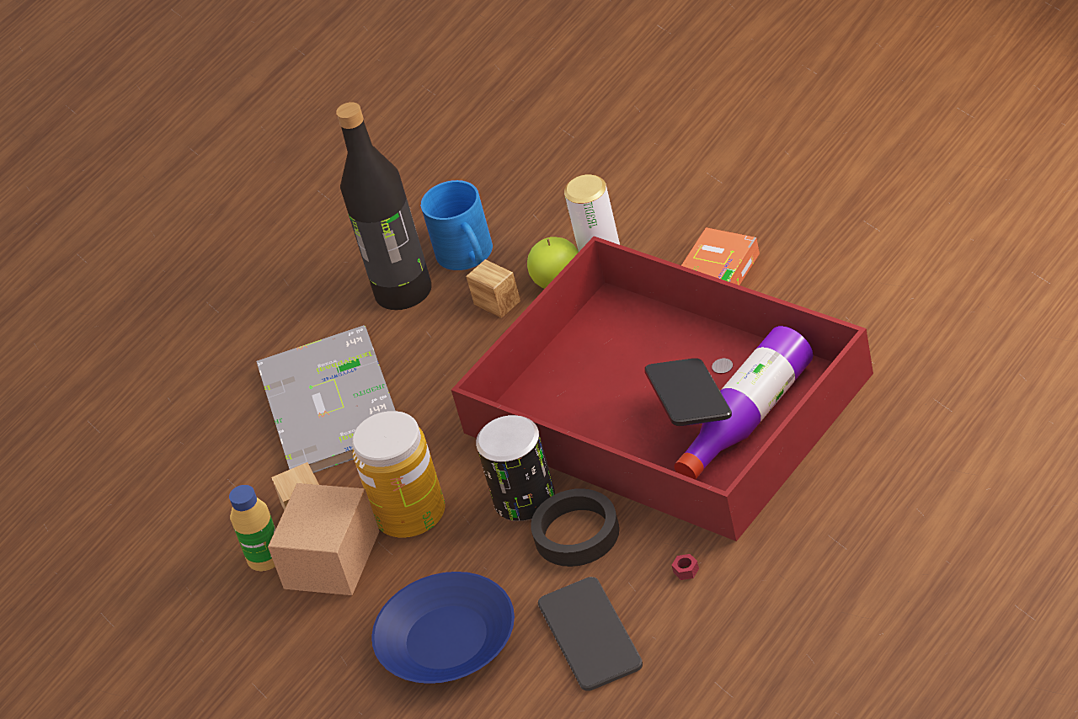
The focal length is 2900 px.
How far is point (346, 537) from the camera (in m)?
3.33
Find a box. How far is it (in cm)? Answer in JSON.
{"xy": [323, 539], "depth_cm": 333.0}
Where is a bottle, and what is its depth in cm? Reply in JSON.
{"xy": [252, 527], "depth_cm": 336.8}
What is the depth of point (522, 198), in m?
3.82
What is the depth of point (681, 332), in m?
3.57
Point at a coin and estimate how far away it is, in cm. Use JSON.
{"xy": [722, 365], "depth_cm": 351.2}
